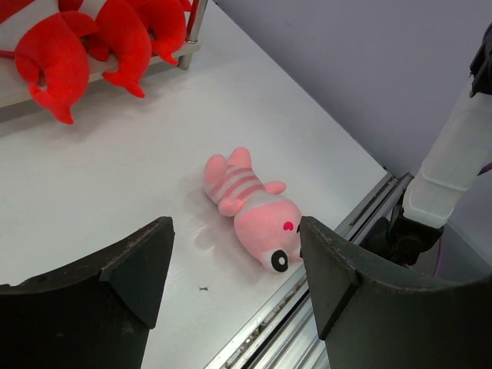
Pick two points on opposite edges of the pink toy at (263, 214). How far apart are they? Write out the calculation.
True size ≈ 18.5 cm
Edge pixels: (222, 155), (296, 260)
Size in the image = √((296 − 222)² + (260 − 155)²) = 128 px
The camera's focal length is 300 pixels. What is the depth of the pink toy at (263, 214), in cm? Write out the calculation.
Depth = focal length × true size ÷ size in the image = 300 × 18.5 ÷ 128 = 43.4 cm
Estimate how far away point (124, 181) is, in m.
0.435
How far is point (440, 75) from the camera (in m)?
0.606
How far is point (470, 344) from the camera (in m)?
0.041
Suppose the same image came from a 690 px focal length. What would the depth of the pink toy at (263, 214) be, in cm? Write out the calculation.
Depth = focal length × true size ÷ size in the image = 690 × 18.5 ÷ 128 = 99.7 cm
